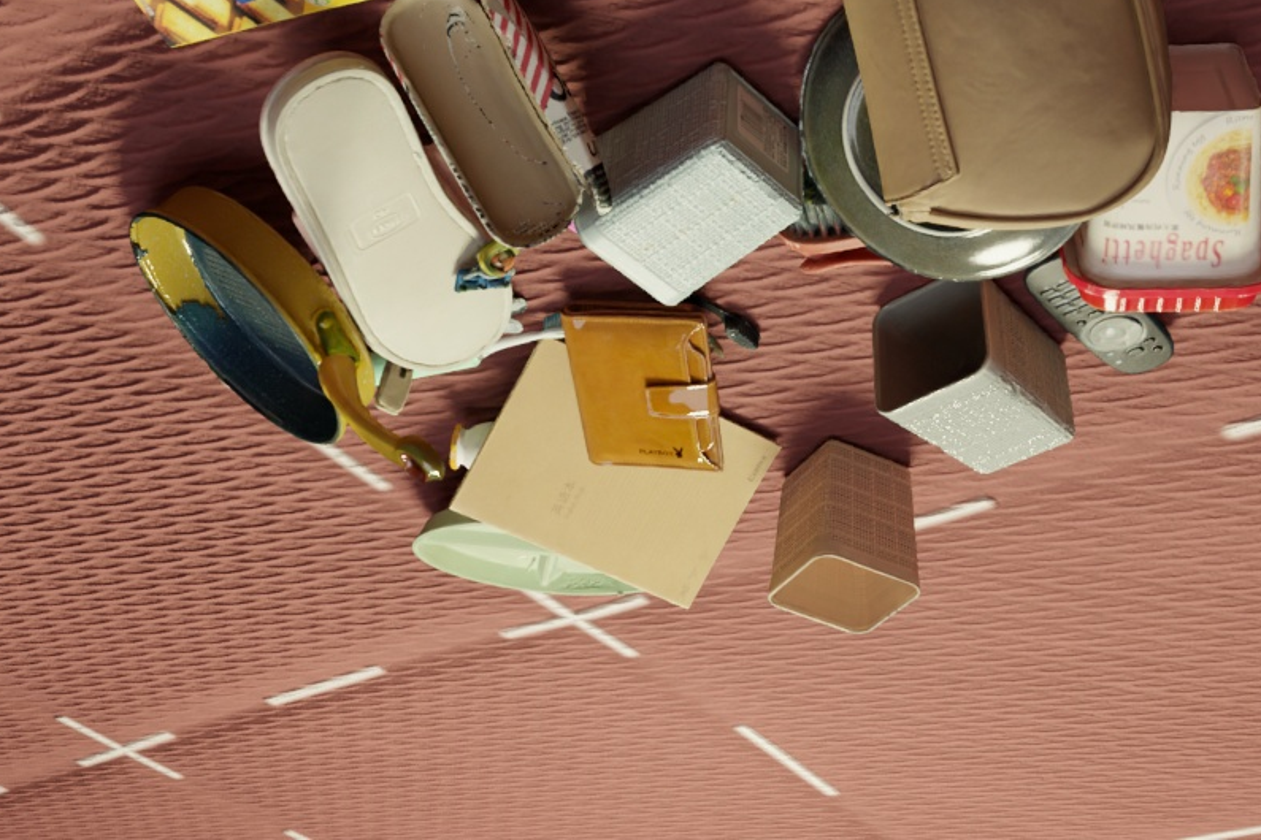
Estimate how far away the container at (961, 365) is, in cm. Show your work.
Edges: (874, 379), (1068, 379)
True span ≈ 13.0 cm
Span in pixels = 1068 - 874 = 194 px
Focal length ≈ 1460 px
Distance = focal length * true span / span in pixels = 1460 * 13.0 / 194 = 97.8 cm
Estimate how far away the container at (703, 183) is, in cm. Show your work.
Edges: (593, 253), (787, 117)
True span ≈ 14.1 cm
Span in pixels = sqrt((787 - 593)^2 + (253 - 117)^2) = 237 px
Distance = focal length * true span / span in pixels = 1460 * 14.1 / 237 = 86.9 cm
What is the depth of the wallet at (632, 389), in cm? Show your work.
Edges: (641, 309), (641, 466)
True span ≈ 11.1 cm
Span in pixels = 466 - 309 = 157 px
Distance = focal length * true span / span in pixels = 1460 * 11.1 / 157 = 103.2 cm
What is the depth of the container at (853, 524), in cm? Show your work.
Edges: (843, 442), (844, 632)
True span ≈ 14.6 cm
Span in pixels = sqrt((844 - 843)^2 + (632 - 442)^2) = 190 px
Distance = focal length * true span / span in pixels = 1460 * 14.6 / 190 = 112.2 cm
